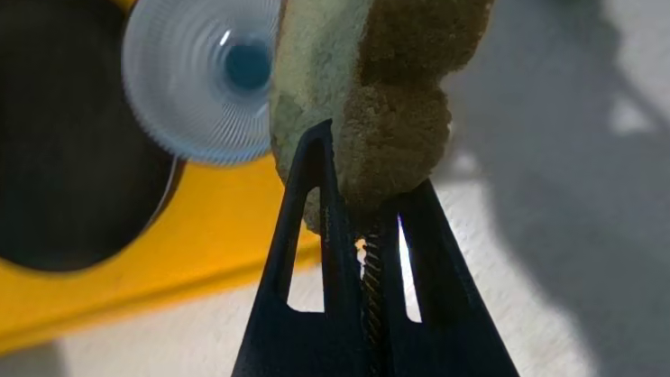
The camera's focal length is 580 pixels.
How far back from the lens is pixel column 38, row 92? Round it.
36 centimeters
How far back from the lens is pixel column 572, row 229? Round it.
32 centimeters
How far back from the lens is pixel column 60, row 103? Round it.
36 centimeters
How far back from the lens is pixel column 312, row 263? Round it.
34 centimeters
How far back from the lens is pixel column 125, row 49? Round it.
30 centimeters
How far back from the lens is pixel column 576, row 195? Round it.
31 centimeters
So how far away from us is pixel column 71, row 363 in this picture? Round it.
40 centimeters
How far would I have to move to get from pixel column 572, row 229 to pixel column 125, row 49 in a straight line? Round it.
25 centimeters
